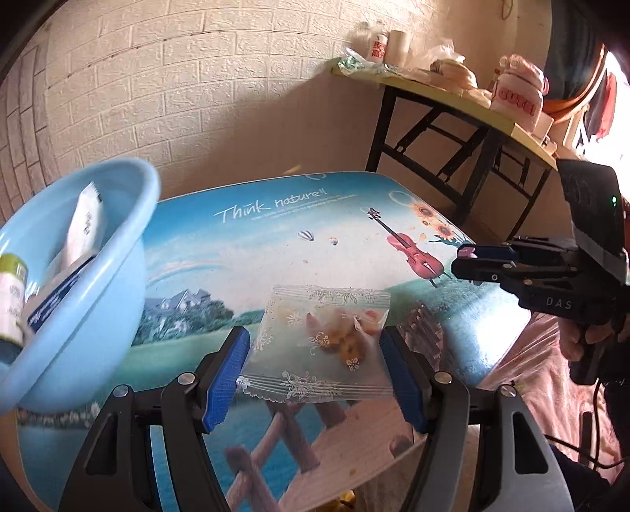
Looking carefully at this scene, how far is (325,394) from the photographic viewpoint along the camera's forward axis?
0.338ft

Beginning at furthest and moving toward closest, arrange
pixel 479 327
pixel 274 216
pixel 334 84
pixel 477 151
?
pixel 334 84 → pixel 477 151 → pixel 274 216 → pixel 479 327

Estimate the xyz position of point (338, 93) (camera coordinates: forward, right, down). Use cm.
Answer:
(63.8, 7.6, -56.5)

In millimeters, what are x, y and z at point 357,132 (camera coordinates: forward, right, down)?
(778, 158, -493)

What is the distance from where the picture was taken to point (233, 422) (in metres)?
0.117

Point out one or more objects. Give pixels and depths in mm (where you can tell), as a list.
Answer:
- black-legged side table (452, 106): 308 mm
- light blue basin (79, 275)
- clear patterned plastic bag (321, 338)

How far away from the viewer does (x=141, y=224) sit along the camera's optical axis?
0.313ft

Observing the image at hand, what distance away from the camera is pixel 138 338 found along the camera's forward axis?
14.3cm

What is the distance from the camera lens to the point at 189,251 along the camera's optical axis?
21.5 centimetres

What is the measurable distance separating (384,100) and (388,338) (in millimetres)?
781

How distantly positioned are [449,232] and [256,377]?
306 mm

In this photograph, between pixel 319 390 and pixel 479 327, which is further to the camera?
pixel 479 327

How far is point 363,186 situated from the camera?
36.0 cm

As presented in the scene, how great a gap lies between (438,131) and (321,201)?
559 millimetres

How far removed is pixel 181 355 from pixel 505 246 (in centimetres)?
27.5

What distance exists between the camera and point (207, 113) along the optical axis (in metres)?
0.528

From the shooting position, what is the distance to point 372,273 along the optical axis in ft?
0.729
